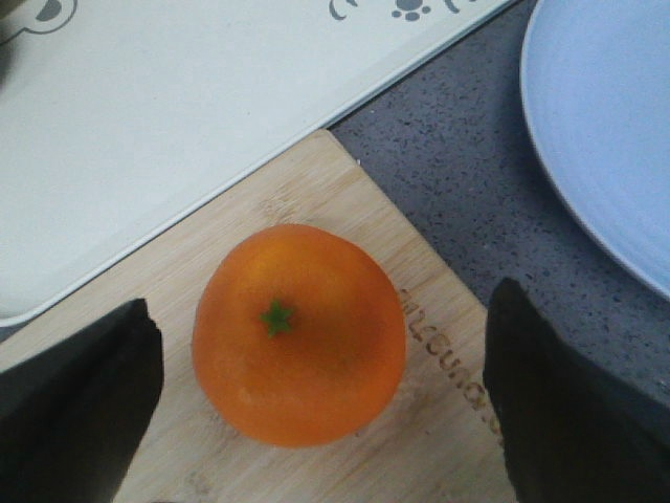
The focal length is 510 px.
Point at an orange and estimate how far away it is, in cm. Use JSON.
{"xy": [298, 332], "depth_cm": 15.9}
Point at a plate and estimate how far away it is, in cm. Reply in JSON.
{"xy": [597, 57], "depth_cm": 25.6}
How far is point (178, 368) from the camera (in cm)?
21.1
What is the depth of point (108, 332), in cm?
8.7
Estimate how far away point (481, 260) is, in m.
0.23
